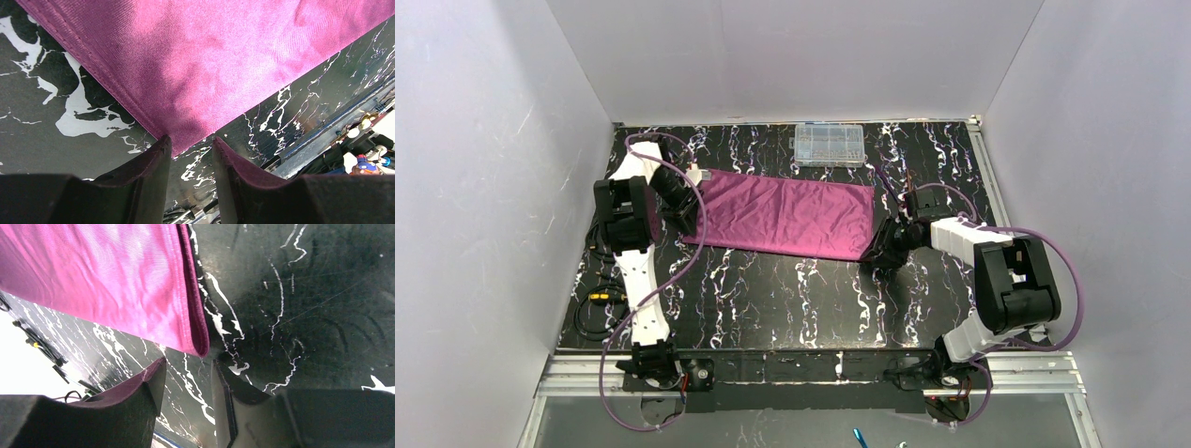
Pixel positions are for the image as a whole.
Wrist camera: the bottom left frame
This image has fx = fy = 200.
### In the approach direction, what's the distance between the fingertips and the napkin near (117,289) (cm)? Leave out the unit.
5.5

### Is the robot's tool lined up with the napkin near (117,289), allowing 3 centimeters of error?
No

